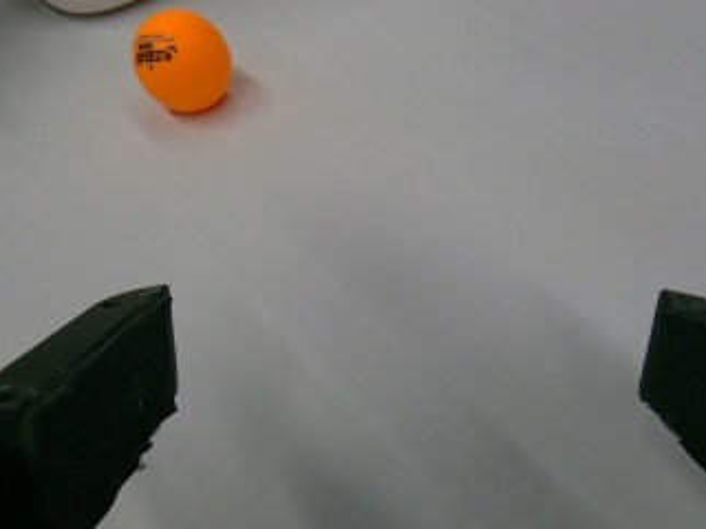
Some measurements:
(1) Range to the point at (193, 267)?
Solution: 16.4cm
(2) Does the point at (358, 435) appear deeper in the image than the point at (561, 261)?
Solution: nope
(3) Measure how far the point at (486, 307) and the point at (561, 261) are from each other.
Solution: 3.1cm
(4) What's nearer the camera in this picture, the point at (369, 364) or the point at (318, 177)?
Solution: the point at (369, 364)
